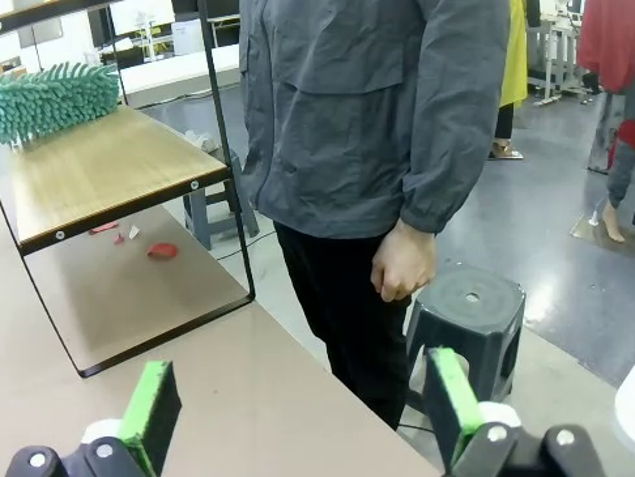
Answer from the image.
The distance from the camera to the surface at [439, 312] is 113 cm.
The distance from the camera to the surface at [305, 131] is 60 cm.
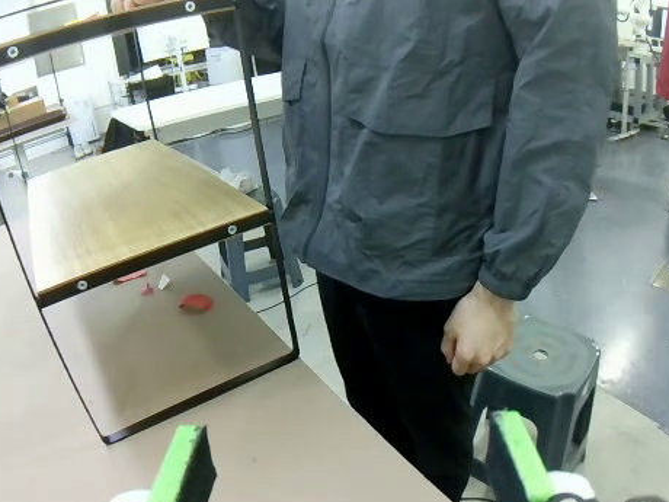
The distance from the camera to the surface at [240, 387] is 49 cm.
The distance from the camera to the surface at [663, 175] is 289 cm.
